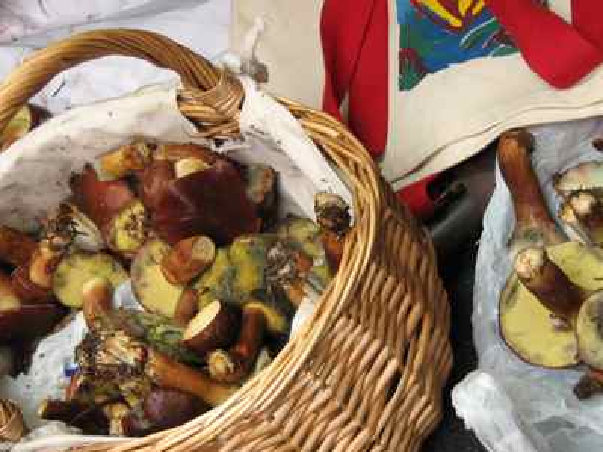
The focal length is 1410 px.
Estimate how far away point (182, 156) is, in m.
1.218
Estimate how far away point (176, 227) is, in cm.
117.1
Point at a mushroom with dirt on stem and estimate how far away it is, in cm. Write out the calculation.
Location: (525, 192)
Edge pixels: (510, 130), (537, 245)
Size in pixels = sqrt((537 - 510)^2 + (245 - 130)^2) = 118 px
Real size ≈ 9.9 cm
Distance = focal length * real size / size in pixels = 1410 * 9.9 / 118 = 118.3 cm
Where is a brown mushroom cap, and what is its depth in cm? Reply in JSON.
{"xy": [14, 324], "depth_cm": 122.3}
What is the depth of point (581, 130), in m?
1.230
